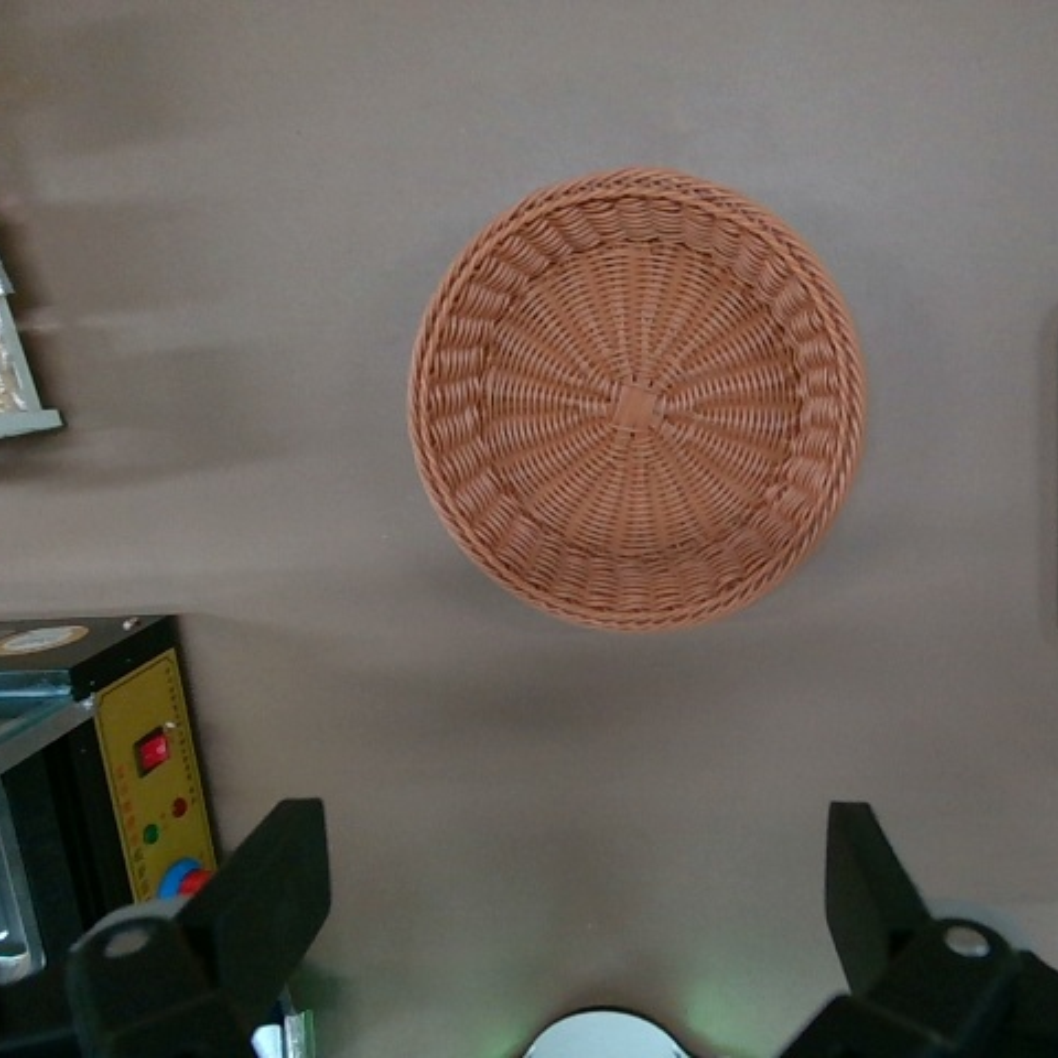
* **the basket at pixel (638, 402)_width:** 28.8 centimeters.
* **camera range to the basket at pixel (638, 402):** 59.1 centimeters.
